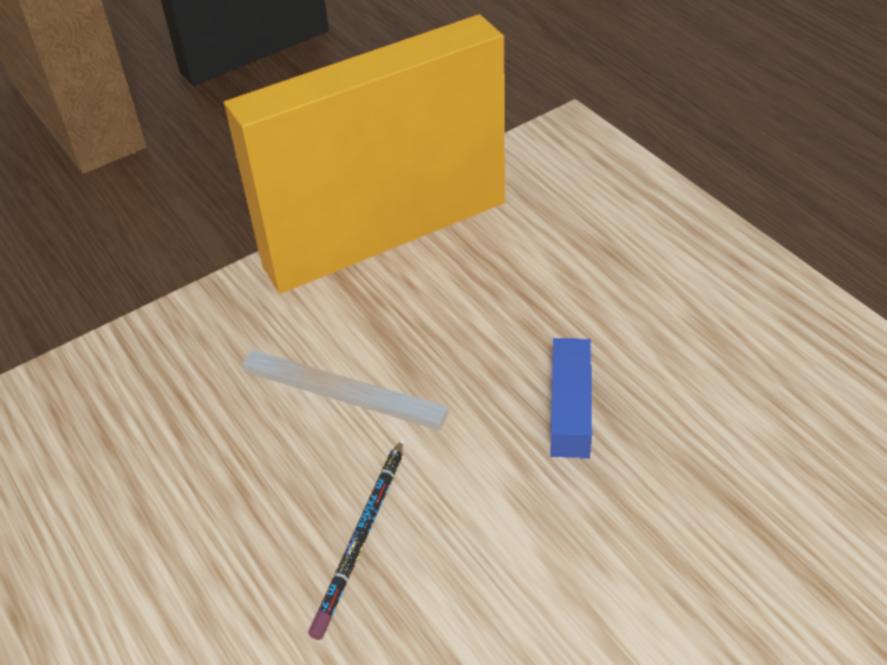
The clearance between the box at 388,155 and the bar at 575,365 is 16 centimeters.
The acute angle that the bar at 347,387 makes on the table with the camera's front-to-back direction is 65 deg.
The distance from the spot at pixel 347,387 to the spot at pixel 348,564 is 14 centimeters.
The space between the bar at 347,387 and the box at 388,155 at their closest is 6 centimeters.
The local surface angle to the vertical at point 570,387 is 90 deg.
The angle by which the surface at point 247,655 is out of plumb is 90 deg.
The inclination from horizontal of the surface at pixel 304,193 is 90 deg.
